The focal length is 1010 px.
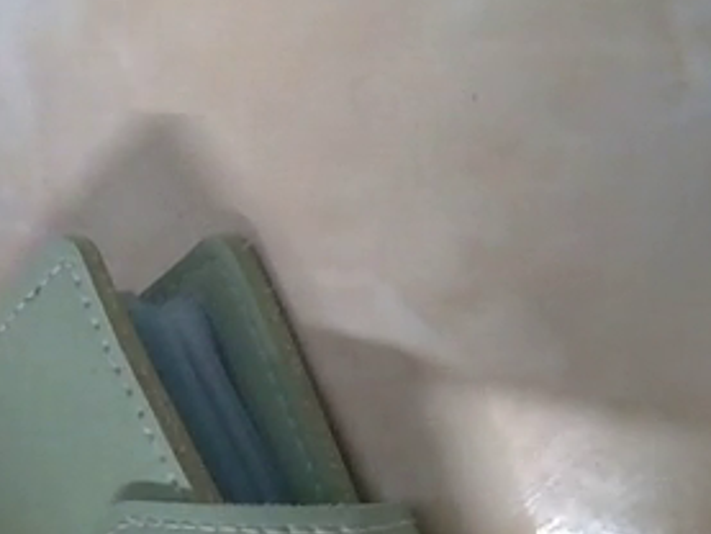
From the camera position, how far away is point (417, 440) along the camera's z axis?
4.55 inches

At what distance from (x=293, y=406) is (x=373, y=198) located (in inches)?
1.05

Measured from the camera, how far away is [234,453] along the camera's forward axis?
12.1 centimetres

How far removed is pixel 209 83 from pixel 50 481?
0.181 ft

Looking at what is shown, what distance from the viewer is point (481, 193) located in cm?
10.3

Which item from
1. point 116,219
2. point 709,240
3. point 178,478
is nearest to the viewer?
point 709,240

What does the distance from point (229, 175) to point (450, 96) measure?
0.034m

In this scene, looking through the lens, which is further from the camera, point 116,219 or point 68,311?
point 116,219

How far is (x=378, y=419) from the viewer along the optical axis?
11.9 centimetres

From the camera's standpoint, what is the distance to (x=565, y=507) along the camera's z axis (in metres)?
0.104

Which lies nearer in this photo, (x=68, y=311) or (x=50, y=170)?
(x=68, y=311)

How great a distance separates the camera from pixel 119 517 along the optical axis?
11.3cm

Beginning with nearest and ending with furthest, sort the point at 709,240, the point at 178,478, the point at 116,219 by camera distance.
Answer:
the point at 709,240 → the point at 178,478 → the point at 116,219

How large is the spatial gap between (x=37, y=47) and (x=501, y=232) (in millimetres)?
80

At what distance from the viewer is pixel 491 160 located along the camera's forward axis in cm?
10.2

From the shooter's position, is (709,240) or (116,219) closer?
(709,240)

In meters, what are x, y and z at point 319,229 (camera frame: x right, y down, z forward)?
(-0.004, -0.004, 0.118)

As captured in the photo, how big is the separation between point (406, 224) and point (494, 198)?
0.011 meters

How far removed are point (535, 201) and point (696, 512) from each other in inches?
1.30

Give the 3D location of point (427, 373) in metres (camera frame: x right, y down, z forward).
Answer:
(0.008, 0.012, 0.112)

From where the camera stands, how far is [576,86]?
9.4cm

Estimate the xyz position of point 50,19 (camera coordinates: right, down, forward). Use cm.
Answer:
(-4.3, -3.5, 14.2)

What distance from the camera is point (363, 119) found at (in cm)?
11.1
